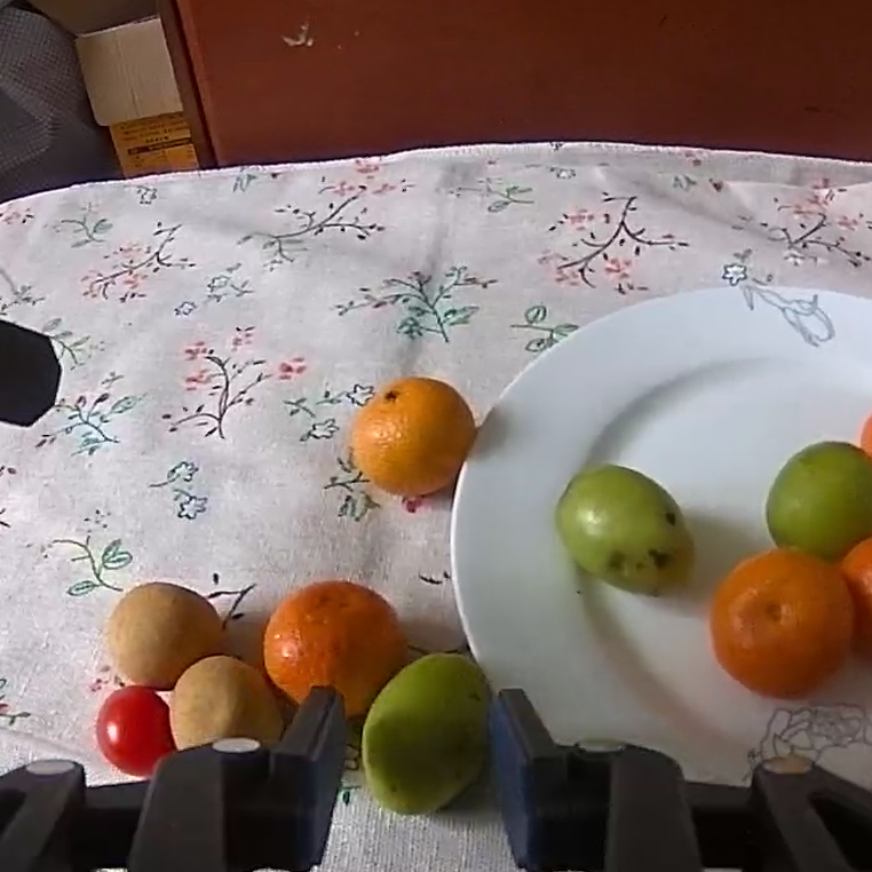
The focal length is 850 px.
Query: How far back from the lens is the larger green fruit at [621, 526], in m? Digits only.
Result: 0.192
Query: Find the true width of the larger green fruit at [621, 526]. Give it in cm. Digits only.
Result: 3.5
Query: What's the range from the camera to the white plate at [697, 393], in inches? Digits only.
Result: 9.7
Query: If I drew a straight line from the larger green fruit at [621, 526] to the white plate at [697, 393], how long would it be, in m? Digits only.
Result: 0.078
